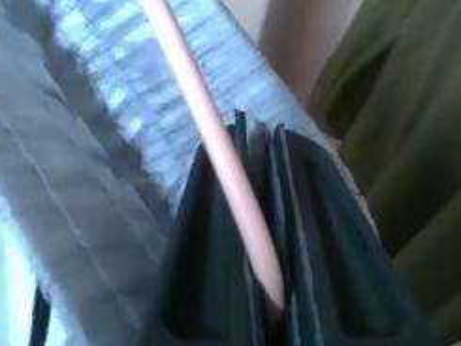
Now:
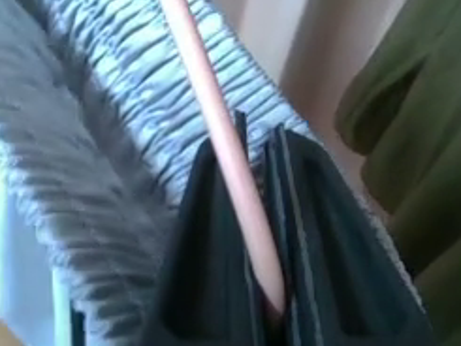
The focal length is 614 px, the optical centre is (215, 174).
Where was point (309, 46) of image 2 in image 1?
[280, 31]
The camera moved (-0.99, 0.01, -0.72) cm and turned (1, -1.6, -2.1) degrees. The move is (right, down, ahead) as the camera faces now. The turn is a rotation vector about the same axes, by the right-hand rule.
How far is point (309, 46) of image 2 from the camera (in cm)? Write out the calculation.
Match in image 1: (280, 31)
Lens distortion: small
Corrected for the turn = (280, 31) rotated by (-1, 1.6, 2.1) degrees = (302, 45)
Shift in x = 302 - 309 = -7 px, too small to triangulate
Depth ~ 77.0 cm
